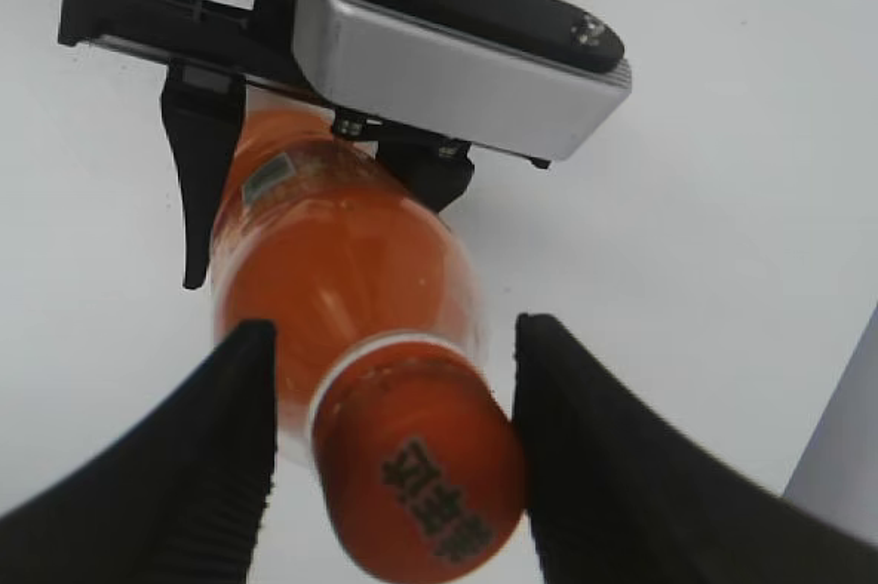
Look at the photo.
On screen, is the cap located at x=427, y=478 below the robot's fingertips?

Yes.

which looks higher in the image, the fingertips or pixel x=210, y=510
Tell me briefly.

The fingertips are higher in the image.

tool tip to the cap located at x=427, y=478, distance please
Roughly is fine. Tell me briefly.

Around 3cm, I'd say.

